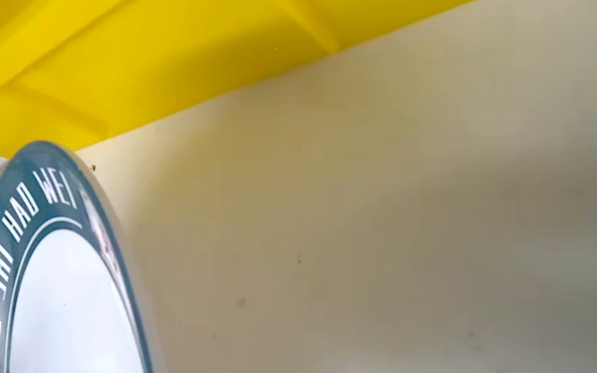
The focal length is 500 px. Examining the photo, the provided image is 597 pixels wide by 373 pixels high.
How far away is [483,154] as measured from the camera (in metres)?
0.17

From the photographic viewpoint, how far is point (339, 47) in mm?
213

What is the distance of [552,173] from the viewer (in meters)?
0.16

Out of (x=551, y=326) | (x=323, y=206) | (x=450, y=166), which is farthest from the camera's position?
(x=323, y=206)

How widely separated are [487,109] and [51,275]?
150 mm

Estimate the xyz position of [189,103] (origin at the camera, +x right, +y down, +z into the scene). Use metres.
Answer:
(-0.058, -0.039, 0.258)

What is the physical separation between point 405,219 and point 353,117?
0.147ft

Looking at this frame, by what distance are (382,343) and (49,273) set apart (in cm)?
11.6

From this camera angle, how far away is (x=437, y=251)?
0.567 feet

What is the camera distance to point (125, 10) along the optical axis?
0.583 feet

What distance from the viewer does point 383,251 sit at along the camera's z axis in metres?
0.18

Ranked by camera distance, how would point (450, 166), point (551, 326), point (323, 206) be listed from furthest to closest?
point (323, 206)
point (450, 166)
point (551, 326)

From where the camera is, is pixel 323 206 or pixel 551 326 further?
pixel 323 206

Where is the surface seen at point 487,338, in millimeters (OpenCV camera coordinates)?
(53, 43, 158)

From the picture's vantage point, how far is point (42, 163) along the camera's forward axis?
14.2 centimetres

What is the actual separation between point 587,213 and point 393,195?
5.4 centimetres

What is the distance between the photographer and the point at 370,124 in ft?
0.65

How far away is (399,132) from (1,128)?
0.23 m

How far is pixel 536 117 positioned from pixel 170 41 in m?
0.13

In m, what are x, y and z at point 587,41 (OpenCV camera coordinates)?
(0.077, -0.035, 0.168)

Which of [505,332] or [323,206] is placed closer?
[505,332]

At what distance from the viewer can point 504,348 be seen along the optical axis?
155 mm

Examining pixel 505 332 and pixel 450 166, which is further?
pixel 450 166
